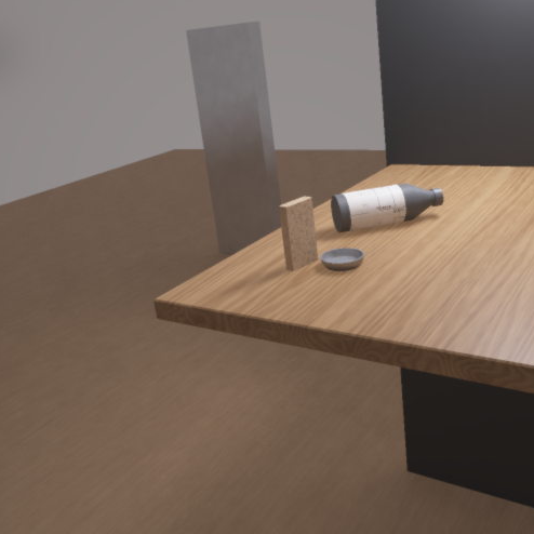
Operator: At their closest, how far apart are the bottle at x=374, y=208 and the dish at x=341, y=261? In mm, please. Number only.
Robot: 92
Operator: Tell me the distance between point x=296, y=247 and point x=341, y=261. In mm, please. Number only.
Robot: 67
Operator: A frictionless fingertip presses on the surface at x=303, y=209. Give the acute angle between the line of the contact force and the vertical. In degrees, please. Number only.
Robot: 90
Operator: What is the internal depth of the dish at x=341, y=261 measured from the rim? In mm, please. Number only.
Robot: 11
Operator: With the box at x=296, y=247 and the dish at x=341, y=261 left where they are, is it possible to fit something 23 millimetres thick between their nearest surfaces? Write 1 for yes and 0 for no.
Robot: 0
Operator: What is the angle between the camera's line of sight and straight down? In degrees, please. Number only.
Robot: 70
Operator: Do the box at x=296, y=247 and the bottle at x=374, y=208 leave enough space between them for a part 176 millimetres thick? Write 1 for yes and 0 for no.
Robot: 0
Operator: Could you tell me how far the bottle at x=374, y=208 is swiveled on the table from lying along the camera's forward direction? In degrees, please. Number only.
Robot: 82
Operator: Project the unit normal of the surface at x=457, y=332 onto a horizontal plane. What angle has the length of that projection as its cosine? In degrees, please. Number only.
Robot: 90
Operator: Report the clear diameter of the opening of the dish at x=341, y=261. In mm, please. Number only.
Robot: 58
